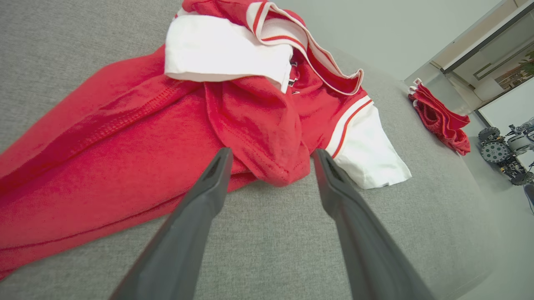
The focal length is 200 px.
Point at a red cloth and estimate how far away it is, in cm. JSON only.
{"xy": [444, 122], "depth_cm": 40.5}
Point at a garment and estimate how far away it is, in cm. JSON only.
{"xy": [102, 167], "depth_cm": 12.1}
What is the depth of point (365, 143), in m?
0.242
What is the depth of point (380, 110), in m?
0.345
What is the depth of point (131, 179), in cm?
12.5
